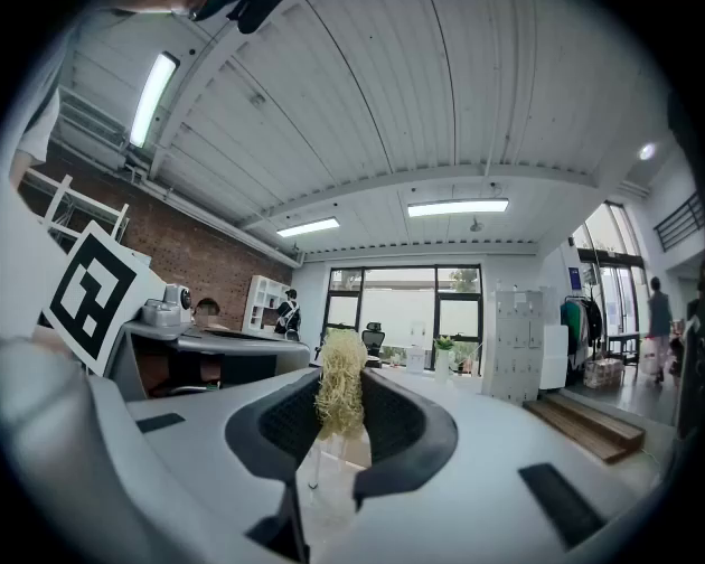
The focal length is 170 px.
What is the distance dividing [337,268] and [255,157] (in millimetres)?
3122

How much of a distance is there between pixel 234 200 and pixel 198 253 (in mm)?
1142

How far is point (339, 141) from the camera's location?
57.29 inches

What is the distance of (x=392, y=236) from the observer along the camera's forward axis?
321.8 centimetres

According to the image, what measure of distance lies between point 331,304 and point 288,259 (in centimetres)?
158.8

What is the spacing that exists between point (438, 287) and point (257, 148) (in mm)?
3816

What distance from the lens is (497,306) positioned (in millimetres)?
2201

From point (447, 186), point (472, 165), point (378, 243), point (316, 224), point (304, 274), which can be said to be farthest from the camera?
point (304, 274)

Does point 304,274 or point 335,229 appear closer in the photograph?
point 335,229

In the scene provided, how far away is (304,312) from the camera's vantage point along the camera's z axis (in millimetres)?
4112

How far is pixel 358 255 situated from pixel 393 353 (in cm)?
228.4

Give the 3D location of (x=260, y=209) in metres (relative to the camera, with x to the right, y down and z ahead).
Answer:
(-1.626, -1.293, 2.634)

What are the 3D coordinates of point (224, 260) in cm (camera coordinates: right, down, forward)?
(-251.8, -44.4, 282.1)

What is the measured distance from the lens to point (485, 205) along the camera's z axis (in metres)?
1.523

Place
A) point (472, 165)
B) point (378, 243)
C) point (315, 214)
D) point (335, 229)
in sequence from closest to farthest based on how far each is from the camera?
point (472, 165) < point (315, 214) < point (335, 229) < point (378, 243)

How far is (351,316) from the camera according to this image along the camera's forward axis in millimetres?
3942

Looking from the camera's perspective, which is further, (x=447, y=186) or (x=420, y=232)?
(x=420, y=232)

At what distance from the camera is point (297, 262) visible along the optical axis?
4.261 meters

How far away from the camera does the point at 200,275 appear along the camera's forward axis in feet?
7.841

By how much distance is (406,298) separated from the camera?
3.588m

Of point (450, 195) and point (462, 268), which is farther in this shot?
point (462, 268)

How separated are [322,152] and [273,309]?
327.6 centimetres

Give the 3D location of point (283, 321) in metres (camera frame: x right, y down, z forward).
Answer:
(-1.194, 0.691, 2.755)
